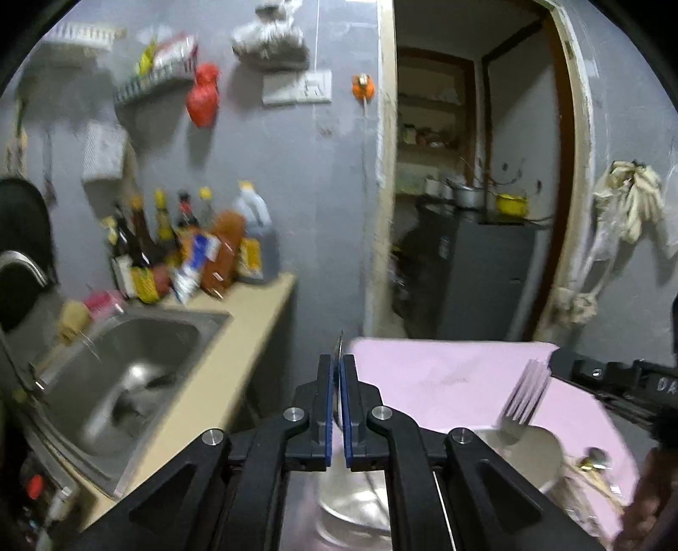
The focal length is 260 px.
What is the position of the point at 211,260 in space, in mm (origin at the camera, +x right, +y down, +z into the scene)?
(-284, -80, 555)

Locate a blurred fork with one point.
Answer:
(523, 396)

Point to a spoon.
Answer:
(339, 345)

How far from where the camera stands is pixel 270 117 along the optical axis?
52.3cm

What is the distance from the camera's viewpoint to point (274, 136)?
54.7 cm

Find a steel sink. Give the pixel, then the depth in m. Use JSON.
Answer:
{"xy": [139, 351], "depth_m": 0.495}

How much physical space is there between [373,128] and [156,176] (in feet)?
2.078

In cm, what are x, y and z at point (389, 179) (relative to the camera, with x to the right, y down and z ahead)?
(13.9, -29.3, 60.3)

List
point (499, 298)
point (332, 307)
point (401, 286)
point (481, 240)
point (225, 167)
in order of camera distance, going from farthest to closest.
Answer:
point (401, 286) > point (499, 298) > point (481, 240) > point (332, 307) > point (225, 167)

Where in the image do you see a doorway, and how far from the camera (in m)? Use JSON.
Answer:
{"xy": [474, 169], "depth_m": 1.544}

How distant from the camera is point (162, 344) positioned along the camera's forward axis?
1.616 ft

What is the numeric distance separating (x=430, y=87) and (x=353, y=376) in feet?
7.101

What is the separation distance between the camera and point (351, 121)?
526 mm

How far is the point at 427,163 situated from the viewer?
5.597ft

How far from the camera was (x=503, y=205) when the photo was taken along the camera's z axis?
41.39 inches

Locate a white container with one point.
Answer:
(546,449)

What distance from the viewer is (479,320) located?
115.3cm

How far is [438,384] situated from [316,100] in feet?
2.121

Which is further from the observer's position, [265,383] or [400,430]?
[265,383]

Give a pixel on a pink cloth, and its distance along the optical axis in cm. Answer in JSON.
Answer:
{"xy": [444, 373], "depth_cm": 36.7}

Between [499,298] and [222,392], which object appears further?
[499,298]

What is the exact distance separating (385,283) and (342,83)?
0.559 metres

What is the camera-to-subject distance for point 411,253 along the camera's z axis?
156.0 cm
